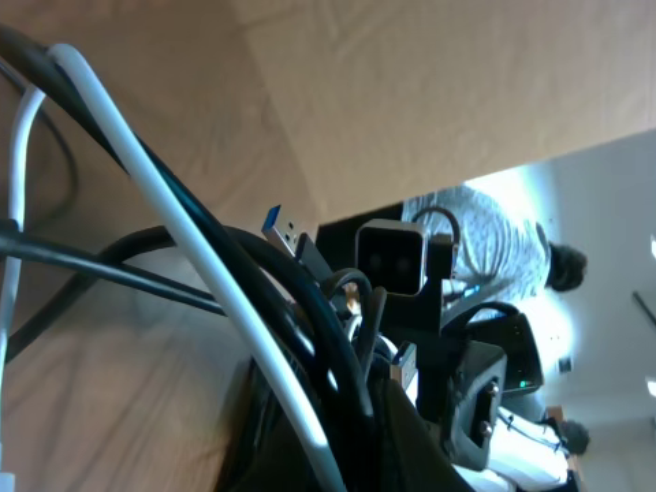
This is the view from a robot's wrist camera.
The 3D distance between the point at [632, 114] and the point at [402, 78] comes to 44cm.
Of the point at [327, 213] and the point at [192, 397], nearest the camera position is the point at [192, 397].
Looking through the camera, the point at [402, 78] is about 80cm away.
